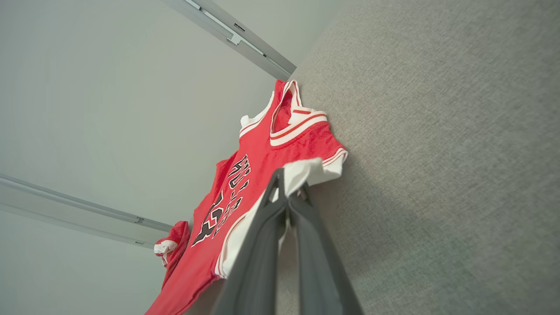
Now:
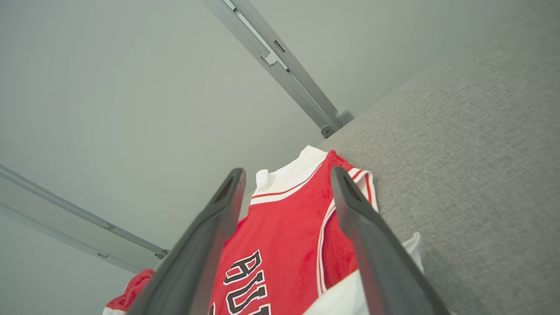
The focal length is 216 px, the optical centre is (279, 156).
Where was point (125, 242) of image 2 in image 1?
[155, 230]
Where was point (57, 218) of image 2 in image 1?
[94, 220]
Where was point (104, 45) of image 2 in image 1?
[102, 60]
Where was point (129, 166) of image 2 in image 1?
[144, 160]
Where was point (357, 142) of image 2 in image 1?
[295, 73]
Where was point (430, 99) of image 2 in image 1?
[329, 30]
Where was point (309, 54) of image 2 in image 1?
[264, 28]
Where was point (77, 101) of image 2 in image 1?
[90, 112]
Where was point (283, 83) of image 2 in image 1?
[251, 57]
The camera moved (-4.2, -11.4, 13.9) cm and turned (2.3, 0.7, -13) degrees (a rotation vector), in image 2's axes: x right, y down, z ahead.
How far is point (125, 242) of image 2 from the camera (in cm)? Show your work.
In image 1: (155, 230)
Lens distortion: small
Corrected for the turn = (155, 230) rotated by (-2.3, -0.7, 13) degrees = (135, 209)
Parallax in y = 209 − 242 = -33 px
Pixels from centre = 209 − 156 = 53 px
Depth = (focal length × move down − pixels from centre × move ahead) ÷ parallax = (216 × (-11.4) − 53 × 13.9) ÷ (-33) = (-2462.4 − 736.7) ÷ (-33) = -3199.1 ÷ (-33) = 96.9 cm
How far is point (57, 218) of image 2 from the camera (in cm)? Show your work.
In image 1: (94, 220)
Lens distortion: too large to triangulate
Depth ≈ 81.7 cm
